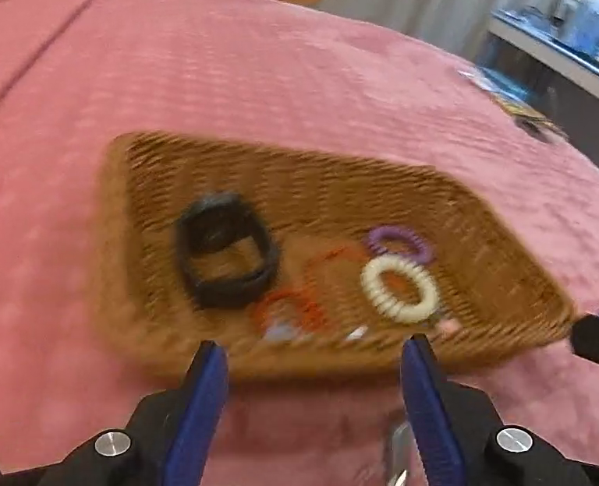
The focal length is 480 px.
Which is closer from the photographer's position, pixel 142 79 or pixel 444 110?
pixel 142 79

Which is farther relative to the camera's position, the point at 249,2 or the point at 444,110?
the point at 249,2

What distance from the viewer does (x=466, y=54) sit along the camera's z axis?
2139 millimetres

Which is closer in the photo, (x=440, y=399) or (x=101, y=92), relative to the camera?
(x=440, y=399)

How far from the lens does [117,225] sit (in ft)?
0.72

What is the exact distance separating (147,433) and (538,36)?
218.8cm

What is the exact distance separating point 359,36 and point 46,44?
2.742 ft

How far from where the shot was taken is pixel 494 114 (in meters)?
0.93

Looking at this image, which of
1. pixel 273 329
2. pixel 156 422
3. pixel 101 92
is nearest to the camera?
pixel 156 422

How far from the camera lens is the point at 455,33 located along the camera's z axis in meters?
2.07

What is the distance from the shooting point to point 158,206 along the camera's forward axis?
1.036 feet

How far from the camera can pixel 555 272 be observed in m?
0.44

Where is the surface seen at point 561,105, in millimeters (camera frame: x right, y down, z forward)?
(1250, -655, 1984)

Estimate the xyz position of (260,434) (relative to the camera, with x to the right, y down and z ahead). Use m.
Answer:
(-0.020, 0.093, 0.221)

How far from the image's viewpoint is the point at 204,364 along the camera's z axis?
10.7 cm

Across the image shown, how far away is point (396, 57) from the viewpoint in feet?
3.49

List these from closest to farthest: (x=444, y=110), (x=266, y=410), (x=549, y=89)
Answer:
(x=266, y=410)
(x=444, y=110)
(x=549, y=89)

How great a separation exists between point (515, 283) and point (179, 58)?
0.52m

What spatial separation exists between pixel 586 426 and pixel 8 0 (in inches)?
36.79

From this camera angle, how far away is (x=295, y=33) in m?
0.95

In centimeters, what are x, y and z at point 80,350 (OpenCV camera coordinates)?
(-11.2, 5.5, 22.4)

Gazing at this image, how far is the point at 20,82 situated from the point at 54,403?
386mm

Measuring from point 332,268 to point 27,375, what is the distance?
0.20m
